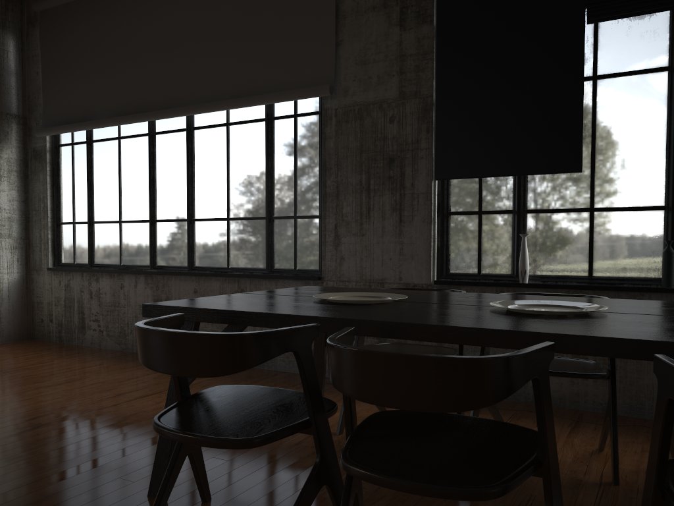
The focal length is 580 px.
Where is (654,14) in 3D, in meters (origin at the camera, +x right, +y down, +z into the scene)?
(2.39, -1.94, 4.39)

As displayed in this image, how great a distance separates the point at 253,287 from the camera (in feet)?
20.3

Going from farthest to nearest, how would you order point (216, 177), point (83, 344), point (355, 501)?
point (83, 344) > point (216, 177) > point (355, 501)

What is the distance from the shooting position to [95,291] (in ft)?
24.3

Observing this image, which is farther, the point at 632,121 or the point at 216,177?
the point at 216,177

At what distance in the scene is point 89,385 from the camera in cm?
545

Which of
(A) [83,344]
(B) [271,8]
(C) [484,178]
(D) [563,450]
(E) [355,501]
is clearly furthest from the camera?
(A) [83,344]

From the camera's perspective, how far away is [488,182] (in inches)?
199

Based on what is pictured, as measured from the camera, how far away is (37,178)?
790 centimetres

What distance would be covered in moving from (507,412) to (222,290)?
3.29m

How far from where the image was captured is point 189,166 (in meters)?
6.66

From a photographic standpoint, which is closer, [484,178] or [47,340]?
[484,178]

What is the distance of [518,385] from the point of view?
1730mm

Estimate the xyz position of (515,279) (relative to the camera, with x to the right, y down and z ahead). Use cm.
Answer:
(150, 7, 493)

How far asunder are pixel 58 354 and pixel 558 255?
5710mm

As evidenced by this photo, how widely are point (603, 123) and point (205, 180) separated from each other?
162 inches

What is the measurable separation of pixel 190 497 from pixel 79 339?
5.27 metres

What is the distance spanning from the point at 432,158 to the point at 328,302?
98.6 inches

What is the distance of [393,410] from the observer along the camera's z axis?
8.12ft

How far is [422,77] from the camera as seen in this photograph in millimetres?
5187

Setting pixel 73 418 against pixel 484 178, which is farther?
pixel 484 178

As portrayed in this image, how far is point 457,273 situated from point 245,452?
2519 mm

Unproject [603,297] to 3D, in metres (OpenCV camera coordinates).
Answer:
(1.66, 0.16, 3.64)
